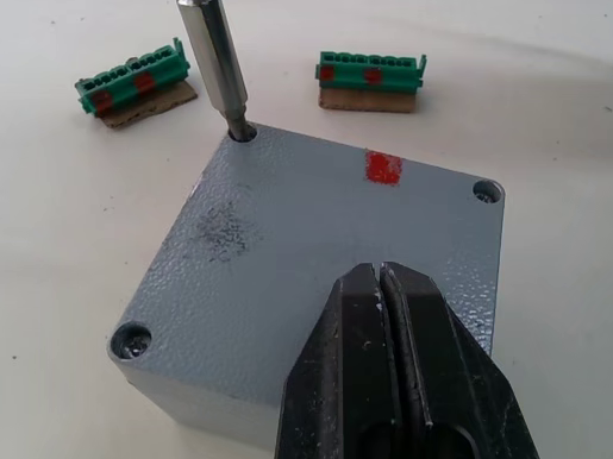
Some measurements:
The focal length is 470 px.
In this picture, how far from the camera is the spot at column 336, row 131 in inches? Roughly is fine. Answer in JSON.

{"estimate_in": 8}

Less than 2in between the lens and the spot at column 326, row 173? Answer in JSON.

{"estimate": false}

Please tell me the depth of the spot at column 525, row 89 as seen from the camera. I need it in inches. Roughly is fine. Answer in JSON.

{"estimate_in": 9}

